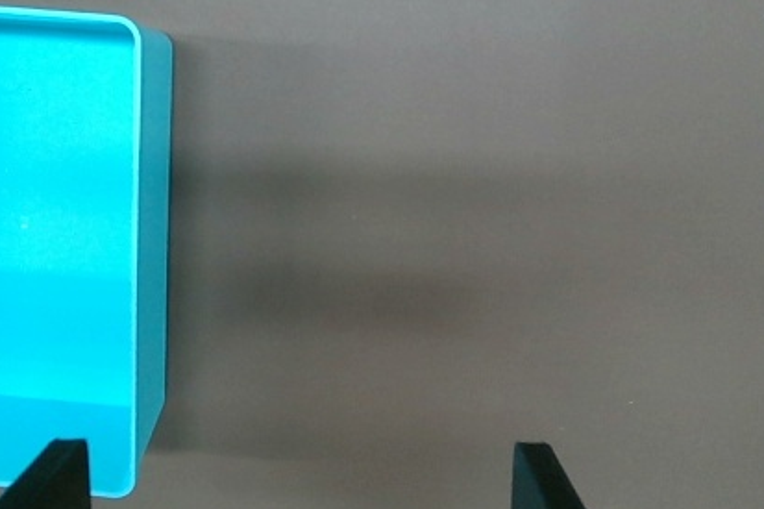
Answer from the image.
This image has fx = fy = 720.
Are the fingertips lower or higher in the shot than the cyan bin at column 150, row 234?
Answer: In the shot, the fingertips appear lower than the cyan bin at column 150, row 234.
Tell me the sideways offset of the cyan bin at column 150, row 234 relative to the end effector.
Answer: The lateral shift required before the jaws line up with the cyan bin at column 150, row 234 is 12.6 cm left.
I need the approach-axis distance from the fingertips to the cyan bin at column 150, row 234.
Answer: Depth-wise, along the approach, the cyan bin at column 150, row 234 lies in front of the fingers by 32.5 cm.
